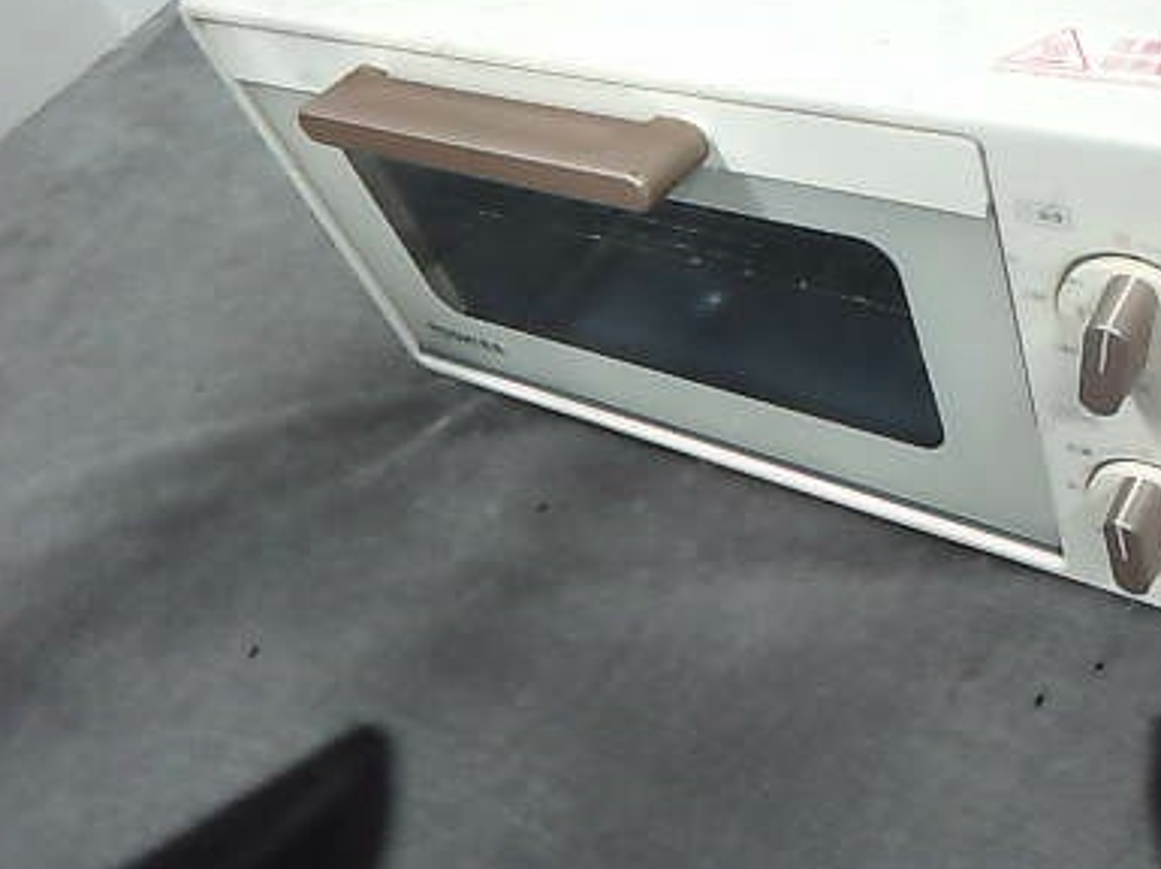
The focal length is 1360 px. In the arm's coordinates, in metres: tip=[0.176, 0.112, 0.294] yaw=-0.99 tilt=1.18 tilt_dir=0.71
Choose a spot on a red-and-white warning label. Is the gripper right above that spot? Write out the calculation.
Red-and-white warning label: at (1096, 55)
Going straight down, the gripper lands: below the image
Error right in the image ≈ 0.055 m
Error up in the image ≈ 0.206 m
Image right, in the arm's axes = (cos(yaw), sin(yaw)) = (cos(-0.99), sin(-0.99)) = (0.549, -0.836)
Image up, in the arm's axes = (-sin(yaw), cos(yaw)) = (0.836, 0.549)
Move = error right * image right + error up * image up = 0.055 * (0.549, -0.836) + 0.206 * (0.836, 0.549) = (0.202, 0.067) m
Goal = tip + move = (0.176, 0.112) + (0.202, 0.067) = (0.378, 0.179) m
Distance to move = sqrt(0.202^2 + 0.067^2) = 0.213 m
Lined up (within 0.02 m)? 0.213 >= 0.02, so no
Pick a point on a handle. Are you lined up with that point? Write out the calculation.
Handle: at (553, 152)
Going straight down, the gripper lands: below the image
Error right in the image ≈ -0.082 m
Error up in the image ≈ 0.240 m
Image right, in the arm's axes = (cos(yaw), sin(yaw)) = (cos(-0.99), sin(-0.99)) = (0.549, -0.836)
Image up, in the arm's axes = (-sin(yaw), cos(yaw)) = (0.836, 0.549)
Move = error right * image right + error up * image up = -0.082 * (0.549, -0.836) + 0.240 * (0.836, 0.549) = (0.156, 0.200) m
Goal = tip + move = (0.176, 0.112) + (0.156, 0.200) = (0.332, 0.312) m
Distance to move = sqrt(0.156^2 + 0.200^2) = 0.254 m
Lined up (within 0.02 m)? 0.254 >= 0.02, so no
